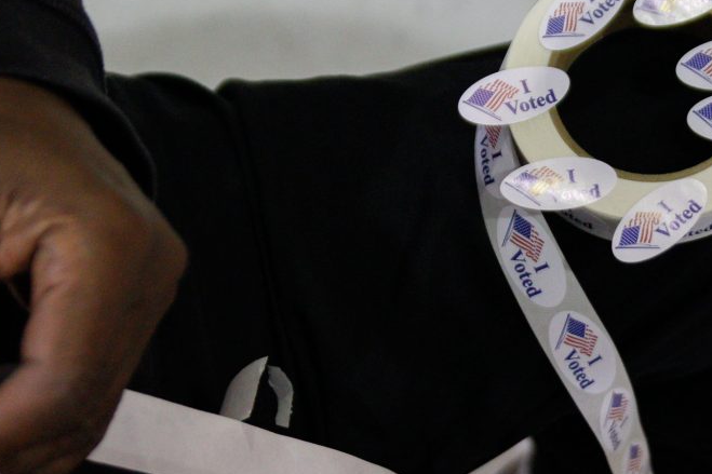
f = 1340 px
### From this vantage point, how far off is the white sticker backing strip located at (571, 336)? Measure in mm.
roughly 578mm

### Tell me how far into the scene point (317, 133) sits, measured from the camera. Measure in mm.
roughly 597mm

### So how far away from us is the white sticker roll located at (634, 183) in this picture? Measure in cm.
roughly 55.6cm

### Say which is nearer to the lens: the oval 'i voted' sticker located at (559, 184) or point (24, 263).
point (24, 263)

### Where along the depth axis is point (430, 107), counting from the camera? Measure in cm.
roughly 60.1cm

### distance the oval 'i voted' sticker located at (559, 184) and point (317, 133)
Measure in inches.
roughly 4.5in

